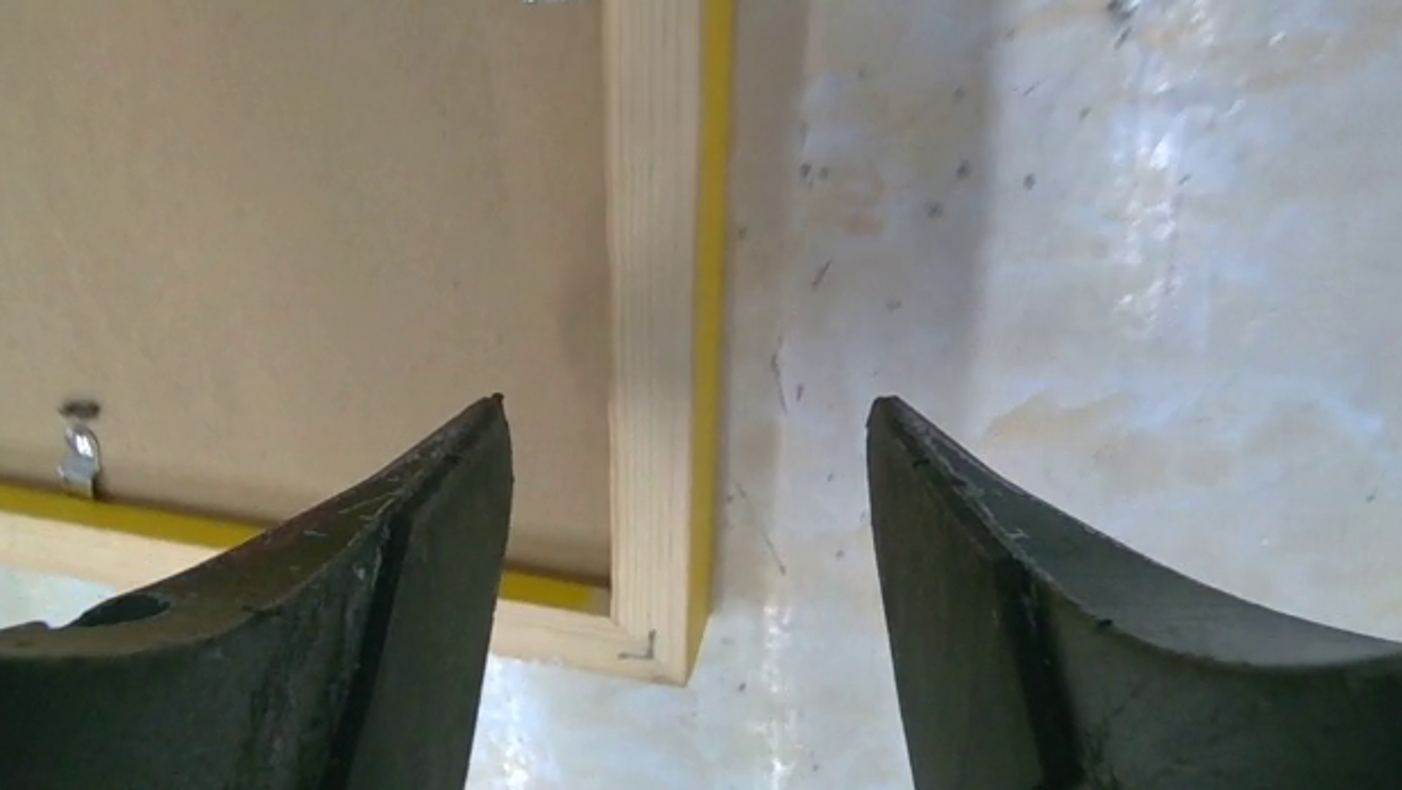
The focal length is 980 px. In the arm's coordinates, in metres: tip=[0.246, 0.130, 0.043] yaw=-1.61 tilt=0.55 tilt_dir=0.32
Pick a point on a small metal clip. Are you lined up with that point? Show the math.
Small metal clip: at (82, 409)
Where the gripper would land: (719, 351)
Error right in the picture ≈ -0.141 m
Error up in the picture ≈ -0.031 m
Picture right, in the arm's axes = (cos(yaw), sin(yaw)) = (cos(-1.61), sin(-1.61)) = (-0.039, -0.999)
Picture up, in the arm's axes = (-sin(yaw), cos(yaw)) = (0.999, -0.039)
Move = error right × picture right + error up × picture up = -0.141 × (-0.039, -0.999) + (-0.031) × (0.999, -0.039) = (-0.025, 0.142) m
New position = tip + move = (0.246, 0.130) + (-0.025, 0.142) = (0.221, 0.272) m
Distance to move = √((-0.025)² + 0.142²) = 0.144 m
Lined up (within 0.02 m)? 0.144 ≥ 0.02, so no
